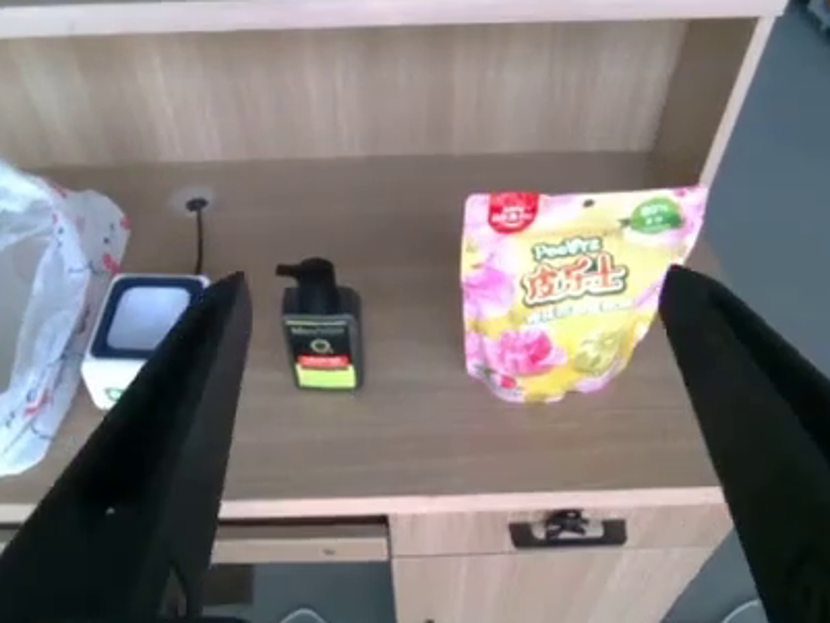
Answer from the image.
[request] The bottle less wide than 12 cm?
[A] Yes
[B] No
[reply] A
[request] Give me the depth of the packet.
[A] 50.0 cm
[B] 78.7 cm
[reply] A
